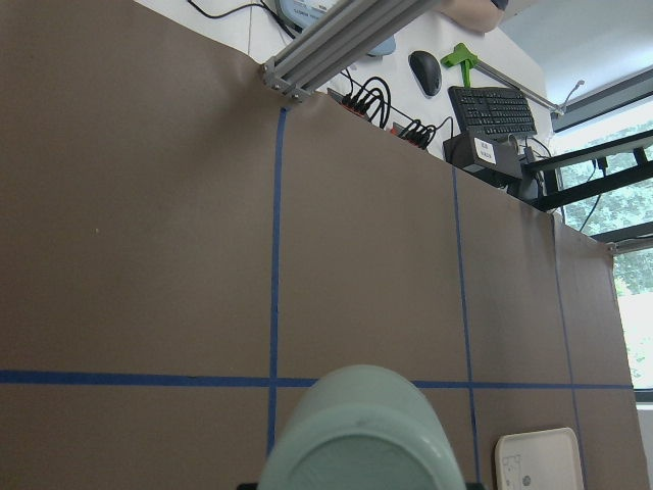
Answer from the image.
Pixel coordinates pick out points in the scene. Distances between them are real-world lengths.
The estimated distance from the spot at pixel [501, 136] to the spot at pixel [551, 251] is thirty-six centimetres.
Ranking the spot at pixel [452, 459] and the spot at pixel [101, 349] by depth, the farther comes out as the spot at pixel [101, 349].
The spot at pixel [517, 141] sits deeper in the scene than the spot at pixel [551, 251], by twenty-six centimetres.
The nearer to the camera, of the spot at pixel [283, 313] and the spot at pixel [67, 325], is the spot at pixel [67, 325].
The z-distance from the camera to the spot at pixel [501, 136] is one hundred twenty-eight centimetres.
